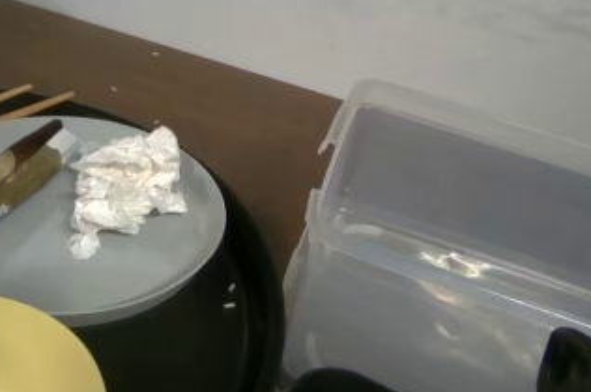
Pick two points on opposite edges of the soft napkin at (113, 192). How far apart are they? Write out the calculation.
Physical size ≈ 7.3 cm
Endpoints: (73, 212), (179, 161)
Size in the image = √((179 − 73)² + (212 − 161)²) = 118 px
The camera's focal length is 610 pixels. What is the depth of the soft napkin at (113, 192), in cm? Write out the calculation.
Depth = focal length × physical size ÷ size in the image = 610 × 7.3 ÷ 118 = 37.7 cm
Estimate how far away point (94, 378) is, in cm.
23.4
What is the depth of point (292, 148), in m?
0.516
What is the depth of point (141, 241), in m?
0.360
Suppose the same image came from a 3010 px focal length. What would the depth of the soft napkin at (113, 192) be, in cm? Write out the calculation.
Depth = focal length × physical size ÷ size in the image = 3010 × 7.3 ÷ 118 = 186.2 cm
